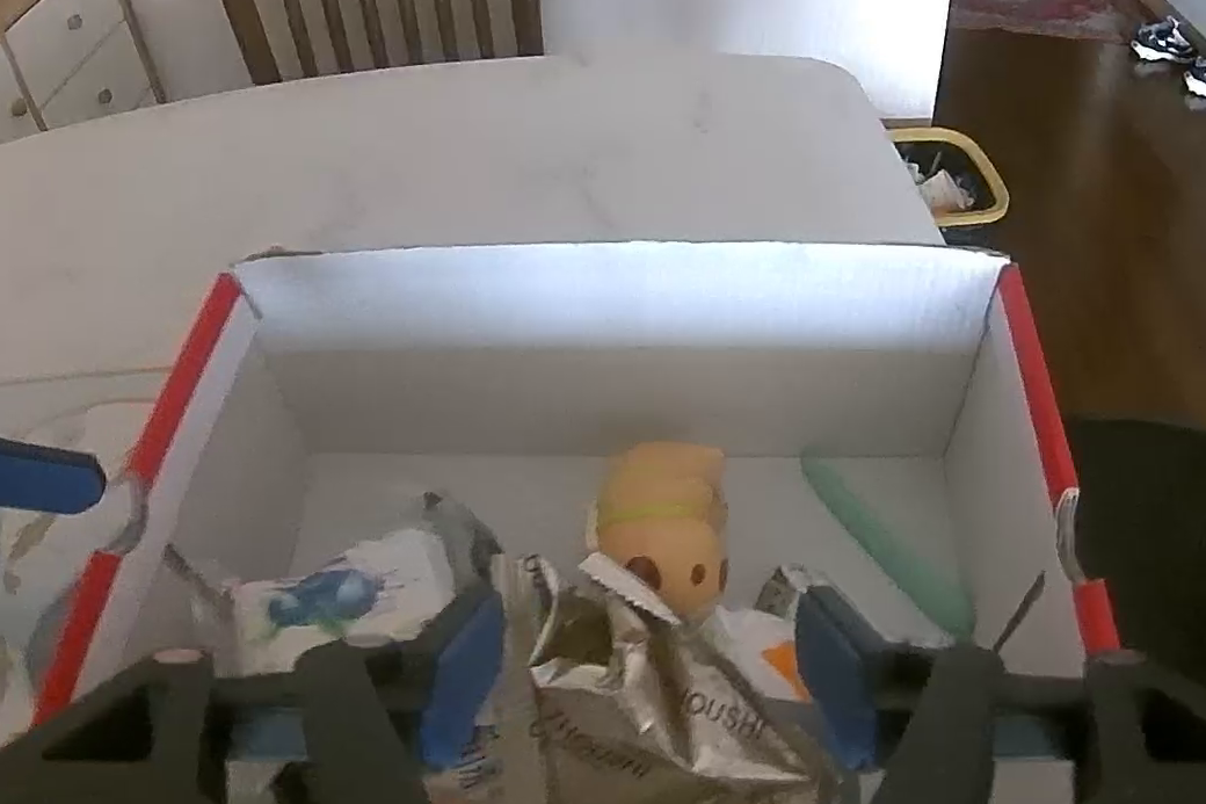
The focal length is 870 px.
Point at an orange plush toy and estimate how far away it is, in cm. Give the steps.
Pixel: (662, 528)
Opposite edges: (589, 533), (726, 530)
Size in pixels = sqrt((726 - 589)**2 + (533 - 530)**2) = 137 px
Actual size ~ 4.6 cm
Distance = focal length * actual size / size in pixels = 870 * 4.6 / 137 = 29.2 cm
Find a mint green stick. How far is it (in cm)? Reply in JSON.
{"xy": [888, 540], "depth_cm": 32.7}
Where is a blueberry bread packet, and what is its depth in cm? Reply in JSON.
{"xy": [349, 609], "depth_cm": 22.7}
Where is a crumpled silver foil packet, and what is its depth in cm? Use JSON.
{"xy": [662, 714], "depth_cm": 21.4}
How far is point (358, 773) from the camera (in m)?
0.065
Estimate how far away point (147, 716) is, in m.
0.074
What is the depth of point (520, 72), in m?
0.582
